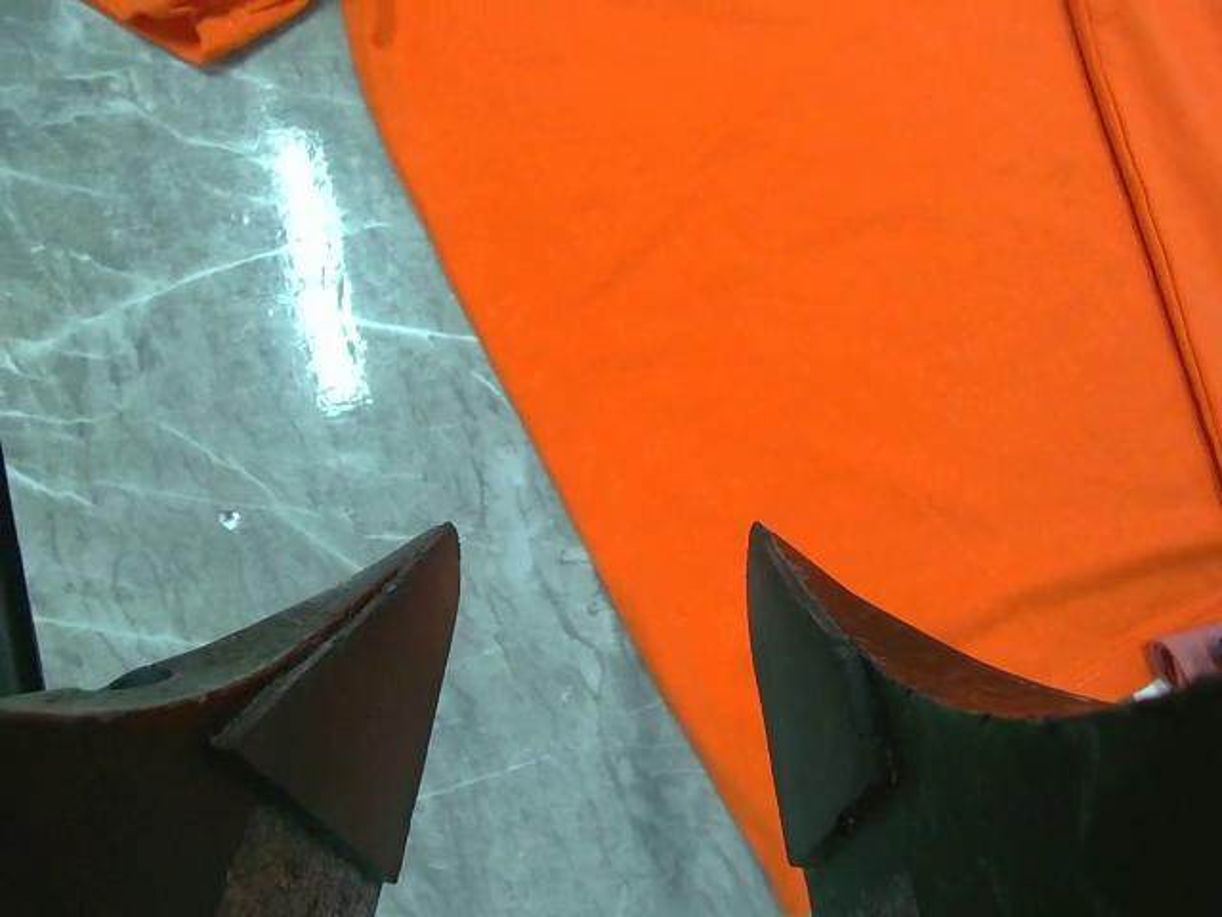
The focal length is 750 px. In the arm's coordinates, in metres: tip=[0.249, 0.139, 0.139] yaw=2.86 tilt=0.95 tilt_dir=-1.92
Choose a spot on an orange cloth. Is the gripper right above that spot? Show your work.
Orange cloth: at (201, 29)
Spot straight below the gripper: (582, 529)
Gap right in the image ≈ -0.142 m
Gap up in the image ≈ 0.183 m
Image right, in the arm's axes = (cos(yaw), sin(yaw)) = (cos(2.86), sin(2.86)) = (-0.961, 0.278)
Image up, in the arm's axes = (-sin(yaw), cos(yaw)) = (-0.278, -0.961)
Move = gap right · image right + gap up · image up = -0.142 · (-0.961, 0.278) + 0.183 · (-0.278, -0.961) = (0.086, -0.215) m
Target = tip + move = (0.249, 0.139) + (0.086, -0.215) = (0.335, -0.076) m
Distance to move = √(0.086² + (-0.215)²) = 0.232 m
Lined up (within 0.02 m)? 0.232 ≥ 0.02, so no
